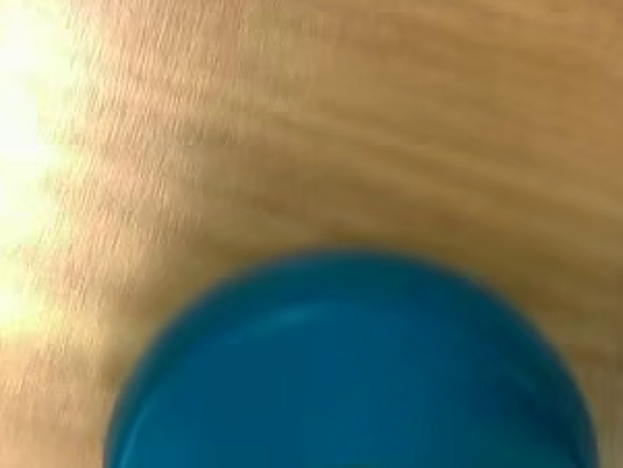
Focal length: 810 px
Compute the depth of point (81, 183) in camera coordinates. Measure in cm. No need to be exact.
11 cm

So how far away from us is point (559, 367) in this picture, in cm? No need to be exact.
11 cm

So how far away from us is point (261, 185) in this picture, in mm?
111 mm

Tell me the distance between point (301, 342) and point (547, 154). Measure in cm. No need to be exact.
4 cm

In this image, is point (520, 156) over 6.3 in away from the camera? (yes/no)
no

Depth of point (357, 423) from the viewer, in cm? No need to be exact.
10 cm

